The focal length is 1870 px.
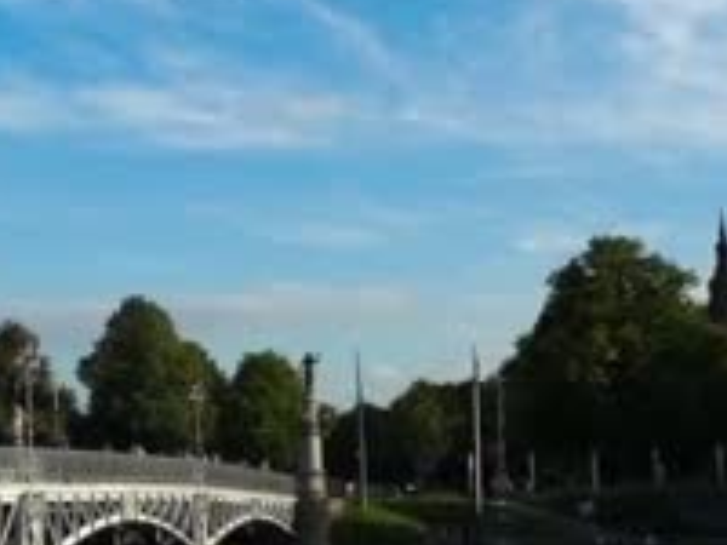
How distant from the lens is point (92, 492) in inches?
2487

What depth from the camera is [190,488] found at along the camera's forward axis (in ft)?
252

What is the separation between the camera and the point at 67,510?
2500 inches

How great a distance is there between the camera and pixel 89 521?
216 ft

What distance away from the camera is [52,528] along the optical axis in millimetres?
61678
